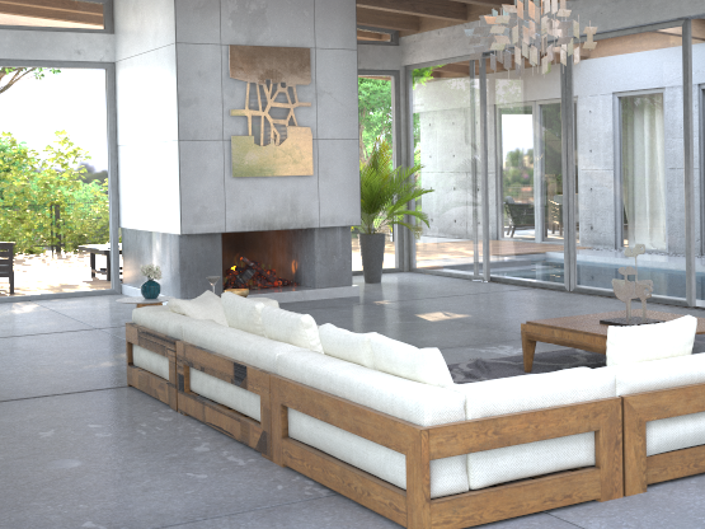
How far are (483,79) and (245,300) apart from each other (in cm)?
762

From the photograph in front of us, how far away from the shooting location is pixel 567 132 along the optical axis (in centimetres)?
1209

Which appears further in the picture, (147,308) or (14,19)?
(14,19)

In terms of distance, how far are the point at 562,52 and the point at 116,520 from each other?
12.2ft

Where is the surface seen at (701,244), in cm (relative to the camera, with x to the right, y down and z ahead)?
(504, -28, 1604)

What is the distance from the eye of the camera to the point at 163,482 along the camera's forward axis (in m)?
5.19

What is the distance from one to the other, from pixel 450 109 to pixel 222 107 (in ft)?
11.7

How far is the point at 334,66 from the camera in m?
12.0

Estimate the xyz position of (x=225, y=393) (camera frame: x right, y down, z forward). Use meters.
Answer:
(-0.67, 0.67, 6.02)

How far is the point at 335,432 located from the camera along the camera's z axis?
490 cm

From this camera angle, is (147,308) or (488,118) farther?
(488,118)

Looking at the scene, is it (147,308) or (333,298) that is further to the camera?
(333,298)

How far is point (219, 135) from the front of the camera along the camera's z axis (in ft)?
37.7

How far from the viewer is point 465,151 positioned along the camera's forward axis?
13.7 metres

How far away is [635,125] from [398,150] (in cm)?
440

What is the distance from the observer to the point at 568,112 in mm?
12018

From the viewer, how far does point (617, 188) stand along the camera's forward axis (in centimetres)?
1141

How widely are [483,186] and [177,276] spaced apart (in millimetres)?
3939

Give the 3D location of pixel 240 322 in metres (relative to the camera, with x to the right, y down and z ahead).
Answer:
(-0.62, 0.32, 6.32)

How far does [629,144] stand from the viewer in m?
11.2

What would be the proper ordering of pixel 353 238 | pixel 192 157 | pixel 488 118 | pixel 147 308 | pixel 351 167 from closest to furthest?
1. pixel 147 308
2. pixel 192 157
3. pixel 351 167
4. pixel 488 118
5. pixel 353 238

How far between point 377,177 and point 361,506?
364 inches

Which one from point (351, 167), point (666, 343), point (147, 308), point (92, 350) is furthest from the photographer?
point (351, 167)
